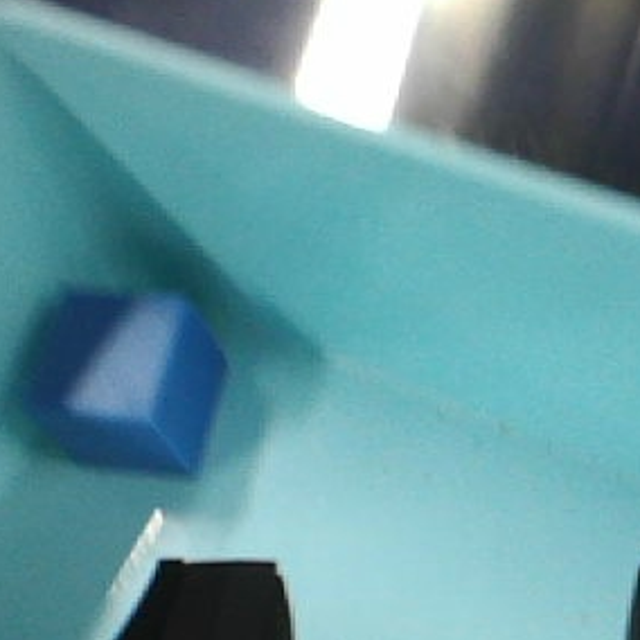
(1) How much jaw opening does the small blue block require? A rough figure will do.
Solution: 0.05 m.
(2) Give me the depth of the small blue block. A rough figure will do.
Solution: 0.28 m.
